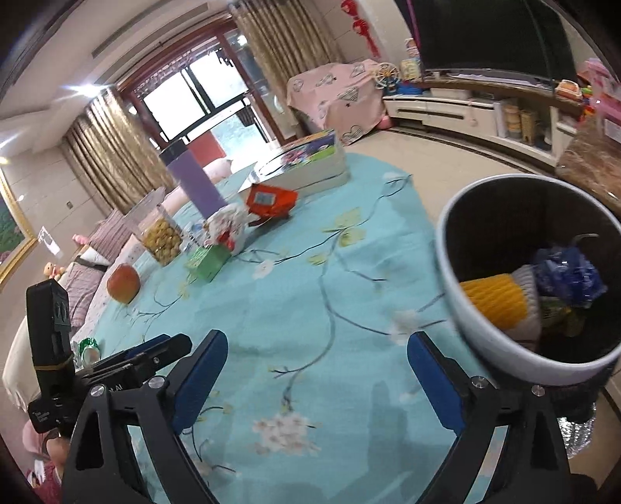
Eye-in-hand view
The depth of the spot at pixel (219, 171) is 174 cm.
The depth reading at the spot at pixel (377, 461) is 9 cm.
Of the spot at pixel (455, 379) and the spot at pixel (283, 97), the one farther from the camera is the spot at pixel (283, 97).
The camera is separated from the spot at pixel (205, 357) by 8 cm.
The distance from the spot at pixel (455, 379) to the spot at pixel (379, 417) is 7 cm.
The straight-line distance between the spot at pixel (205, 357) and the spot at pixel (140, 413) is 4 cm.
